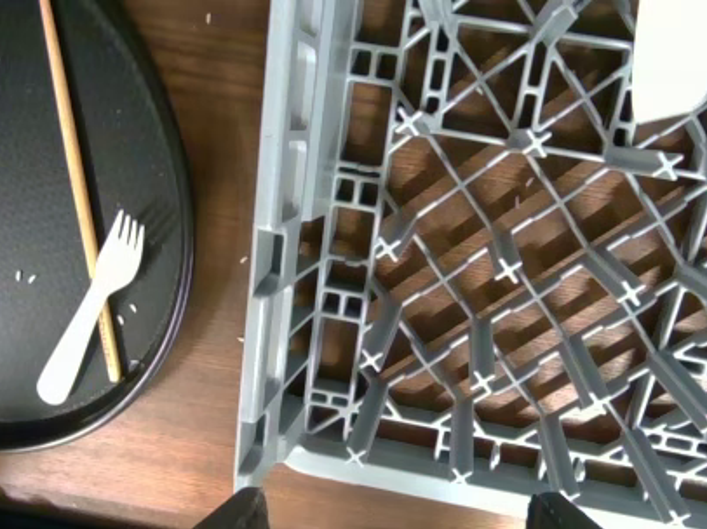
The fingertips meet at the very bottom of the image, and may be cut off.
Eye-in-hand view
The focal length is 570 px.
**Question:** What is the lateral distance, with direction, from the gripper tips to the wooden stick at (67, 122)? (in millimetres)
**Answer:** Left by 201 millimetres.

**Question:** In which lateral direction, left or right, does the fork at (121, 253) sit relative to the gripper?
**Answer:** Left.

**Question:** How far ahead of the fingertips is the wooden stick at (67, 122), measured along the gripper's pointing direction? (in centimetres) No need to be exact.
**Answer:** 28 centimetres.

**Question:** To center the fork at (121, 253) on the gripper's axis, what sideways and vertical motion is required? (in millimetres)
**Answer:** Left by 176 millimetres; down by 42 millimetres.

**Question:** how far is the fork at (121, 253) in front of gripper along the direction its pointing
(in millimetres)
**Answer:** 264 millimetres.

